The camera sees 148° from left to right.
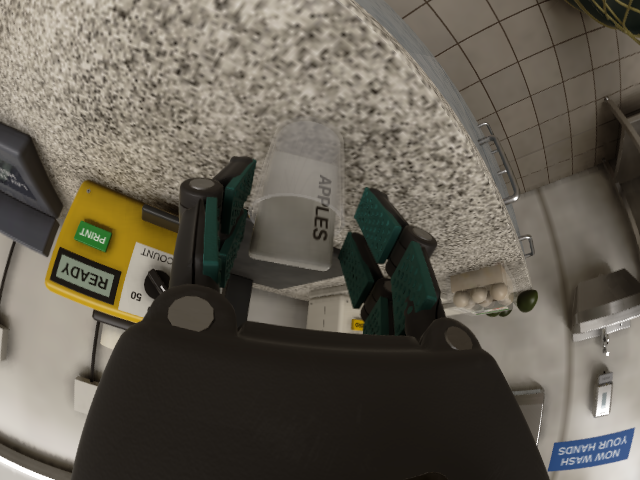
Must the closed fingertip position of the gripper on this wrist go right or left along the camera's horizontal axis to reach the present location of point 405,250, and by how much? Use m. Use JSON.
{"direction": "right", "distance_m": 0.044}

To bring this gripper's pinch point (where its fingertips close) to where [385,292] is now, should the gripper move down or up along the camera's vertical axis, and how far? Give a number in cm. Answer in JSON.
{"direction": "down", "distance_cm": 3.1}

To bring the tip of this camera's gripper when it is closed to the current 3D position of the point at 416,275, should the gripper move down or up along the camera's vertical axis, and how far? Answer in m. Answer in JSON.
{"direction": "down", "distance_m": 0.019}

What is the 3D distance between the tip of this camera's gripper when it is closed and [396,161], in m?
0.113

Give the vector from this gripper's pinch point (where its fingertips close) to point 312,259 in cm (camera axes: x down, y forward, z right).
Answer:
(1.9, 1.5, 0.5)

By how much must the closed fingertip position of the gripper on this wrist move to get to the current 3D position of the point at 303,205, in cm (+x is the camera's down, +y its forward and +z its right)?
(-1.5, 2.7, -0.1)

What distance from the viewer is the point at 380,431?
0.085ft

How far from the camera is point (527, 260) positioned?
3.848 ft

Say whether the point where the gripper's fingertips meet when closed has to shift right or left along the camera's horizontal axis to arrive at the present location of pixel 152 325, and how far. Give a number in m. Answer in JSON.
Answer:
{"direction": "left", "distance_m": 0.016}

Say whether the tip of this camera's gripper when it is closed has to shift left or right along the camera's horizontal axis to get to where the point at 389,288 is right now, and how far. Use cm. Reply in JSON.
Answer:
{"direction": "right", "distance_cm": 4.1}

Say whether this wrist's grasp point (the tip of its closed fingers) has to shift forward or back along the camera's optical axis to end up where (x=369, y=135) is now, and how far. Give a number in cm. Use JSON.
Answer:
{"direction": "forward", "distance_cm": 4.2}

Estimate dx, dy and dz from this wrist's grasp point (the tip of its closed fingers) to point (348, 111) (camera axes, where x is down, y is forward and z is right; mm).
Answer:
(-80, 24, 29)

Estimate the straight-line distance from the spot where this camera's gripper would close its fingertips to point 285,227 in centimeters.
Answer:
2.1

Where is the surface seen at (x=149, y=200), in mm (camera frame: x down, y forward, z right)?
(-54, 280, -232)

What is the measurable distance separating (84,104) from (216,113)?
0.140 metres

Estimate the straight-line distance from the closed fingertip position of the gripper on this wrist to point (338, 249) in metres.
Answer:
0.243

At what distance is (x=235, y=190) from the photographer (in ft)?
0.283

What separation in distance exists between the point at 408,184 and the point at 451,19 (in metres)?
0.855

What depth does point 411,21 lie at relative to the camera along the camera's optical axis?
57.7cm

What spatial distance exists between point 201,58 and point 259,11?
4.9 centimetres
